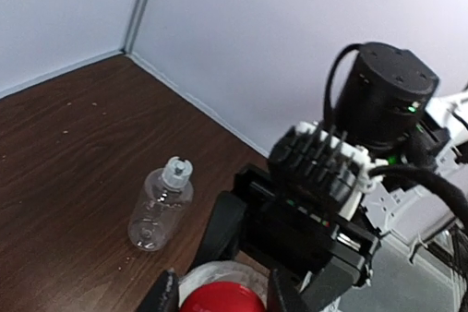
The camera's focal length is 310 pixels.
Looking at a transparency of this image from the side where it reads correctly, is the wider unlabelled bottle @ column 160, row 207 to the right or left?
Left
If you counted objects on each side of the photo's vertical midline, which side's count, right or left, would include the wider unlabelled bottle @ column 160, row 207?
Left
